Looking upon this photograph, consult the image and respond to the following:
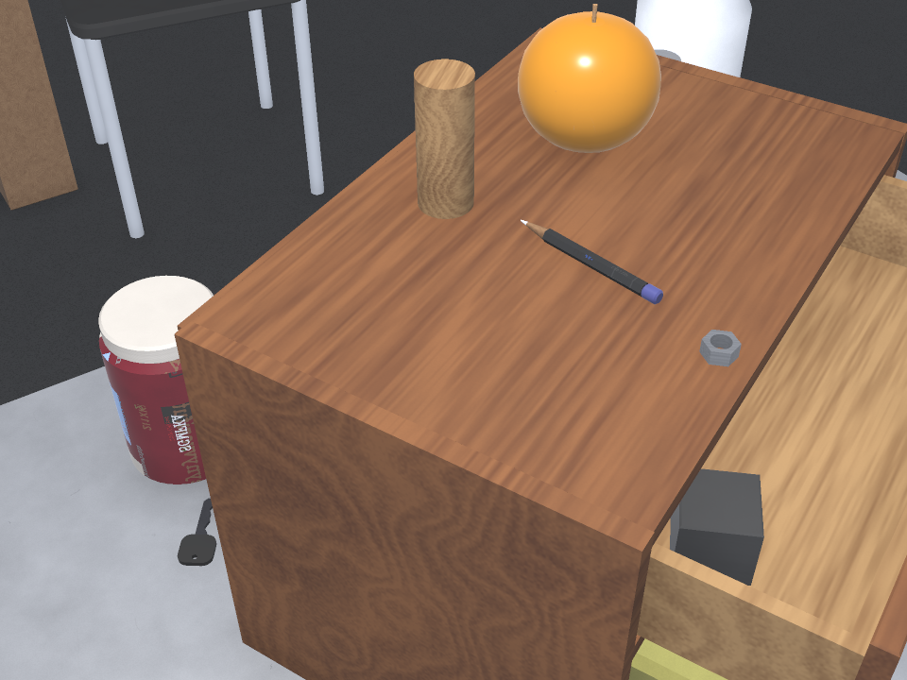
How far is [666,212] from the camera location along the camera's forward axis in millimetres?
640

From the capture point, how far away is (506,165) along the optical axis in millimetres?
676

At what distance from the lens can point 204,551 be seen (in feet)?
2.602

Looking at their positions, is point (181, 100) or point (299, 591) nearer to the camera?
point (299, 591)

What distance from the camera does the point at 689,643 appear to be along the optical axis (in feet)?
1.699

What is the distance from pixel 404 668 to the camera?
0.640 m

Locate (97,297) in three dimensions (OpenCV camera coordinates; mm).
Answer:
(-670, -81, 2180)

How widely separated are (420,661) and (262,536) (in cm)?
11.1

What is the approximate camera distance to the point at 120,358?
0.767 m

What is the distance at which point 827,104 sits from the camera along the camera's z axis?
725 mm

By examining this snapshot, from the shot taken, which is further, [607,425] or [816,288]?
[816,288]

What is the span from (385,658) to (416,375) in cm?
19.1

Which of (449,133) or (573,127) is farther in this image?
(573,127)

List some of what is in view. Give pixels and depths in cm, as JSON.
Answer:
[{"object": "nut", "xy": [722, 342], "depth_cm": 55.5}, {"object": "cylinder", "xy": [445, 137], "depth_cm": 60.2}]

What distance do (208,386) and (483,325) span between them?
0.461 ft

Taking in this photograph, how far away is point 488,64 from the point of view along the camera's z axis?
283.8 cm

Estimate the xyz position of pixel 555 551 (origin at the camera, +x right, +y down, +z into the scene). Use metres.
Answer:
(0.044, 0.091, 0.499)

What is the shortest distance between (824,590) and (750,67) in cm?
246.3
